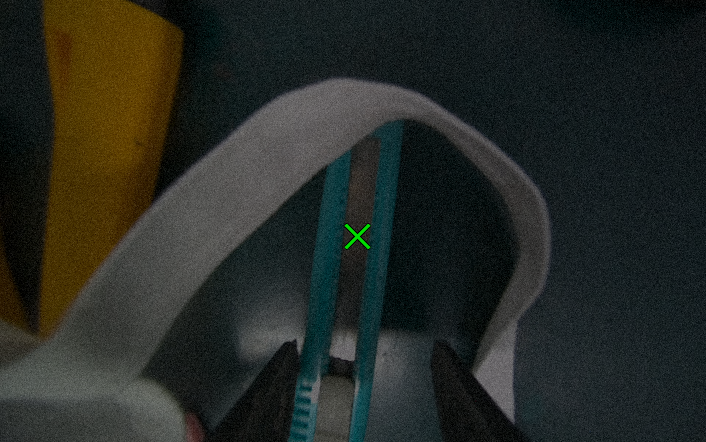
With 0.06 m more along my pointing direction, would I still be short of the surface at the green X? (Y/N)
N
